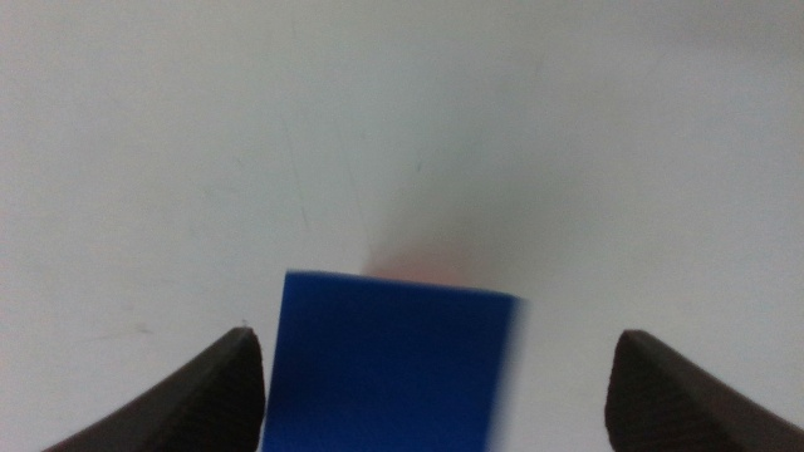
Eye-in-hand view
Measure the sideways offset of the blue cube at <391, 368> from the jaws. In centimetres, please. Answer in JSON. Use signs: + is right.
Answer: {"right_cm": -0.8}
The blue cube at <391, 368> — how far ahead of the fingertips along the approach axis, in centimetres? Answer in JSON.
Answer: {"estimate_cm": 1.5}
